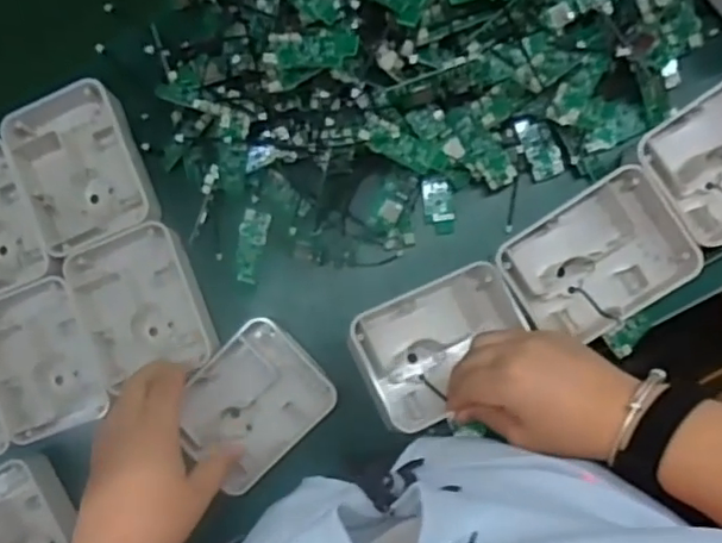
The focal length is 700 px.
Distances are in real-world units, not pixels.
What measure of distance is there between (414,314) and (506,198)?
12.1 centimetres

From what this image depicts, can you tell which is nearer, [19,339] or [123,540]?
[123,540]

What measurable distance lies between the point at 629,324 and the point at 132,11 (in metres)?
0.490

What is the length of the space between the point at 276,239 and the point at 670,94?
0.327 m

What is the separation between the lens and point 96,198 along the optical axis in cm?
60.1

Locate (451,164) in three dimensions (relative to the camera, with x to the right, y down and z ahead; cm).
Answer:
(6.7, -7.9, 56.9)

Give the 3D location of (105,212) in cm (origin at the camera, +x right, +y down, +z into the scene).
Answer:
(-22.4, -5.0, 59.8)

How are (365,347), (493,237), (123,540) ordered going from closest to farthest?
(123,540), (365,347), (493,237)

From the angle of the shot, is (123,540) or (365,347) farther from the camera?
(365,347)

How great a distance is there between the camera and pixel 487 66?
22.05 inches

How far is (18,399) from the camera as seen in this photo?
1.890 feet

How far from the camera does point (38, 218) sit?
0.566 meters

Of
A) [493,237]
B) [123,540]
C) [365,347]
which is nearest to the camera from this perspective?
[123,540]

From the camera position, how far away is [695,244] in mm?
551

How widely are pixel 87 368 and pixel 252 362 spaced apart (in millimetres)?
159

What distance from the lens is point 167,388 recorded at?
0.453 metres

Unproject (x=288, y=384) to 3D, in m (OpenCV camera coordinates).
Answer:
(-0.062, 0.095, 0.570)

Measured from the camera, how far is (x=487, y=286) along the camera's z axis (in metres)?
0.572

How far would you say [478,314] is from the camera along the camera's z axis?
577 mm

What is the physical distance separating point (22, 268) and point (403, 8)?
0.379m

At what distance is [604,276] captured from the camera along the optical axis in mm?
582

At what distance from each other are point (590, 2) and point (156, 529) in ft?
1.572
